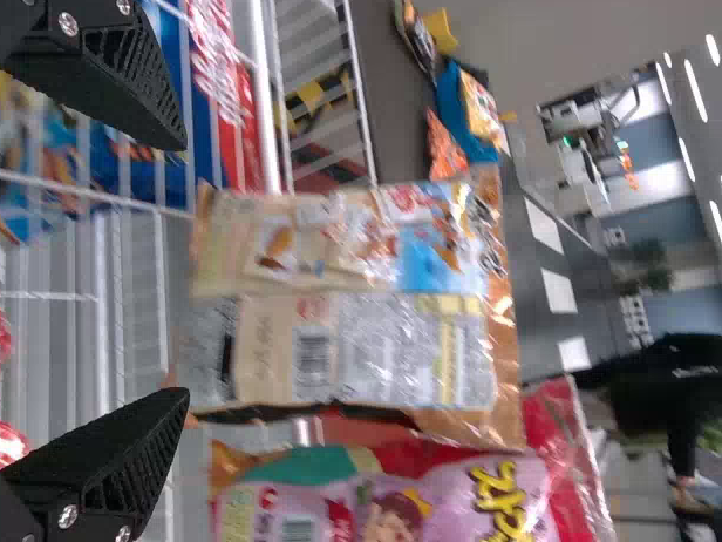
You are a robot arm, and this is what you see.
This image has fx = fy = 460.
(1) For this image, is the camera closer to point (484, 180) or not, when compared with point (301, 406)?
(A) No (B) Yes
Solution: (A) No
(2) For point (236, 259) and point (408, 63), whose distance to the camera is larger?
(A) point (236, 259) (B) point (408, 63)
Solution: (B) point (408, 63)
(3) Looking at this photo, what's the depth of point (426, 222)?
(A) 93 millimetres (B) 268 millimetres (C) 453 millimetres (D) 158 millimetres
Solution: (B) 268 millimetres
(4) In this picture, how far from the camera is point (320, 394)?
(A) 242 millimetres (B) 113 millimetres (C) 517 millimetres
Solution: (A) 242 millimetres
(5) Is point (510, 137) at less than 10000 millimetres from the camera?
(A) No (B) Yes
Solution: (B) Yes
